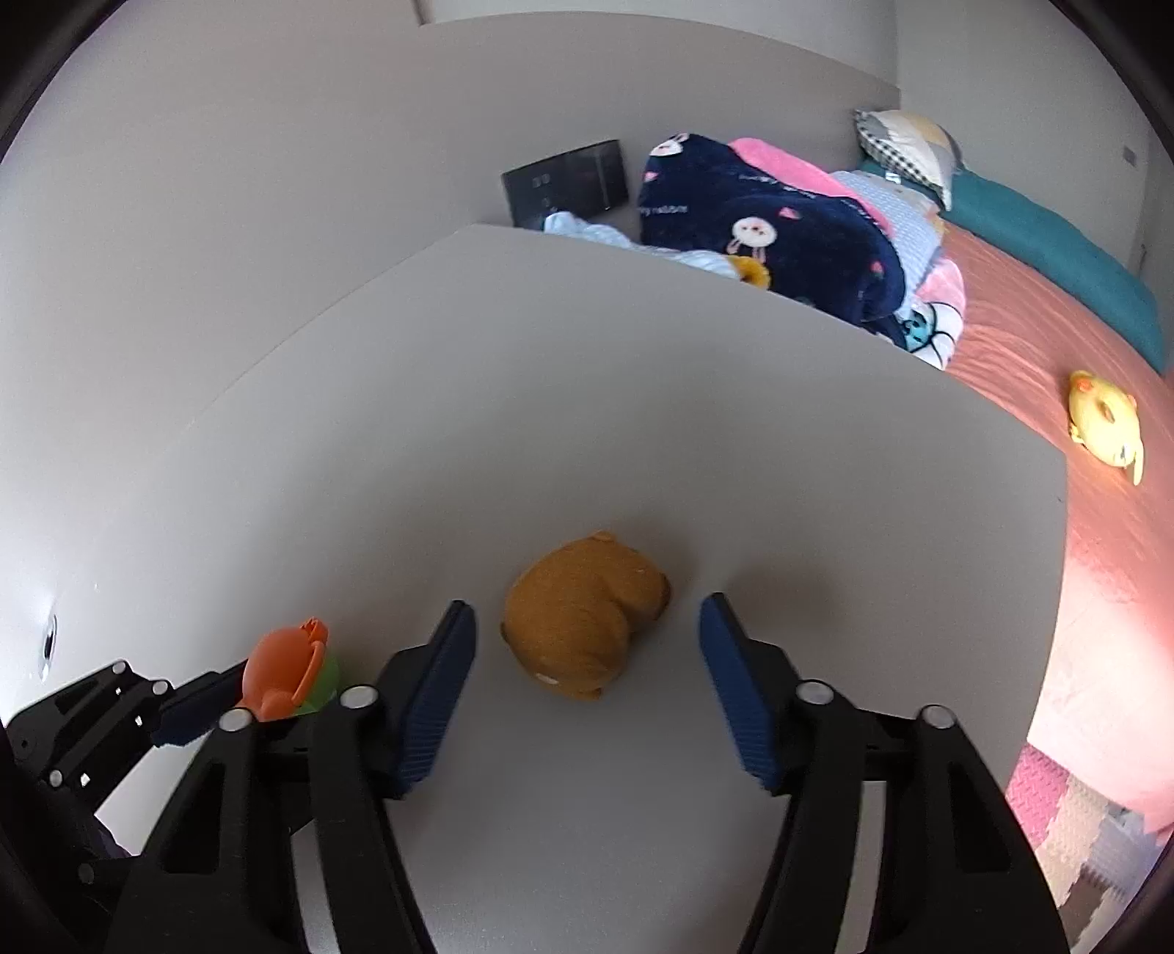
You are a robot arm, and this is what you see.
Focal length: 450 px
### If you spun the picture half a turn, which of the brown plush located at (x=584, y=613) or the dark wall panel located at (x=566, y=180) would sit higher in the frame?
the brown plush

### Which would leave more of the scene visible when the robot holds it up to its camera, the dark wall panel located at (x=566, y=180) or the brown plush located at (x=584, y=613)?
the brown plush

